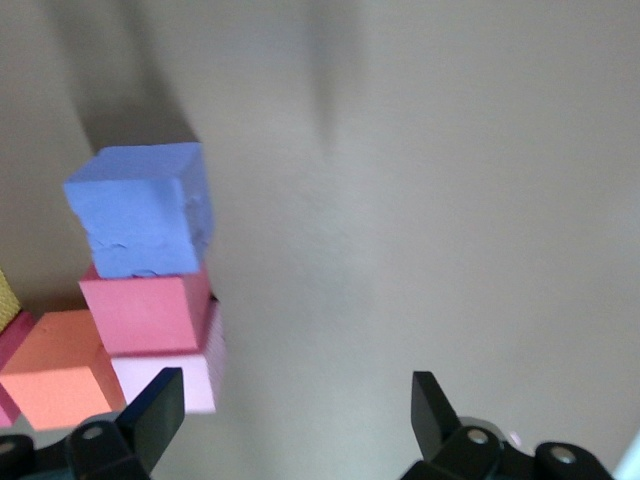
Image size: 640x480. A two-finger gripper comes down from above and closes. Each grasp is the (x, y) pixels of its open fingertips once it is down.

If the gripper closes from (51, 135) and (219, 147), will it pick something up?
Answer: No

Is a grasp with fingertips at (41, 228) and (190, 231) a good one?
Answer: No

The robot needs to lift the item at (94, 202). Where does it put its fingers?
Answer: [[83, 263], [212, 261]]

